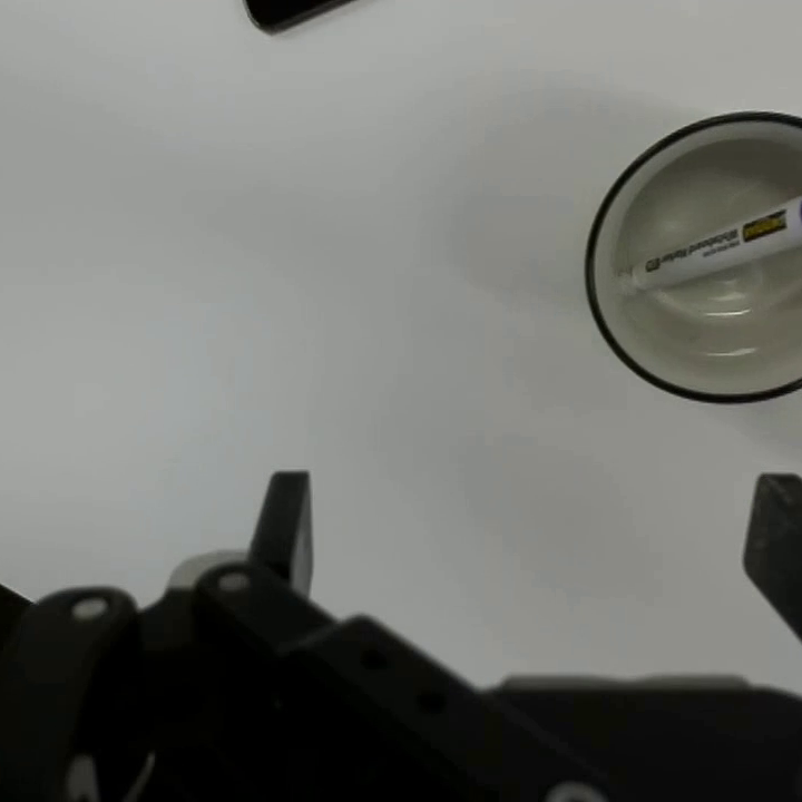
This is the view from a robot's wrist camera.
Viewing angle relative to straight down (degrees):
28
